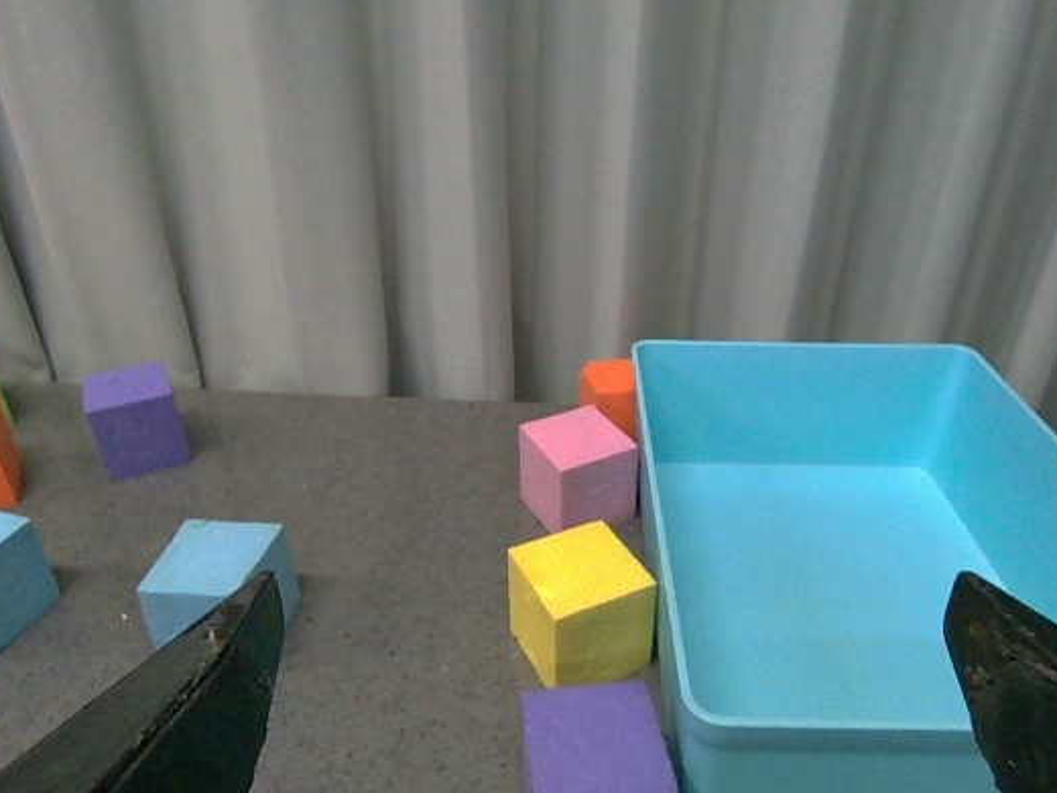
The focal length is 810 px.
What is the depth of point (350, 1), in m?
0.580
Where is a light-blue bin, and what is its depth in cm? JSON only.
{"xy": [822, 484], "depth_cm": 59.9}
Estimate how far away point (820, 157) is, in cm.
60.0
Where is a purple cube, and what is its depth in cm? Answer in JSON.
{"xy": [600, 777], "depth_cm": 32.2}
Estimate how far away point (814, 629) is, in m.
0.473
